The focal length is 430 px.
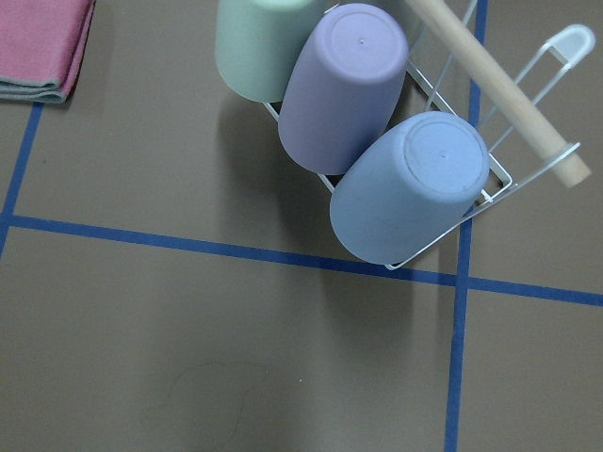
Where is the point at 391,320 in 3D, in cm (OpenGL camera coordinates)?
(7.5, -8.0, -36.4)

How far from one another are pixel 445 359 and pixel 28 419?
1.121 ft

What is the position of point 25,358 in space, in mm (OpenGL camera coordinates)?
(-228, -111, -358)

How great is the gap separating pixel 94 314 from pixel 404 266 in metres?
0.265

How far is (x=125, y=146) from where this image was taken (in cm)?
39.4

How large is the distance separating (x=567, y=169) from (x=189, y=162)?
293 mm

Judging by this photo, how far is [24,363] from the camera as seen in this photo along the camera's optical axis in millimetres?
357

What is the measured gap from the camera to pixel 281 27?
25.7 cm

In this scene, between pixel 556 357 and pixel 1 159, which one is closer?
pixel 556 357

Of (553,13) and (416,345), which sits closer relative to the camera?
(416,345)

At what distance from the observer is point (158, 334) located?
1.187 feet

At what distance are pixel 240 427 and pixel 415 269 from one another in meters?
0.194

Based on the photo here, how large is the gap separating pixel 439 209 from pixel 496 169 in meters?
0.191

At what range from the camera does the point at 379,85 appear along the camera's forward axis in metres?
0.238

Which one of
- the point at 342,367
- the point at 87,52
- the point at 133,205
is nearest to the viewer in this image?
the point at 342,367

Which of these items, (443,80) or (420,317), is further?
(443,80)

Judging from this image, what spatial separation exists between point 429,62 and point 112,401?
1.336 ft

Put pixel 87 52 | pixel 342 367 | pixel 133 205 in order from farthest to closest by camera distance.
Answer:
pixel 87 52 → pixel 133 205 → pixel 342 367

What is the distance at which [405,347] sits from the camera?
360 millimetres

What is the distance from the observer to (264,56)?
0.284m

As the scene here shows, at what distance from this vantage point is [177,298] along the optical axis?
1.205 ft

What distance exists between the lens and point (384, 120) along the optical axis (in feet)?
0.896

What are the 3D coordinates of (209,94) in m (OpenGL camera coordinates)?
(-0.085, 0.121, -0.403)
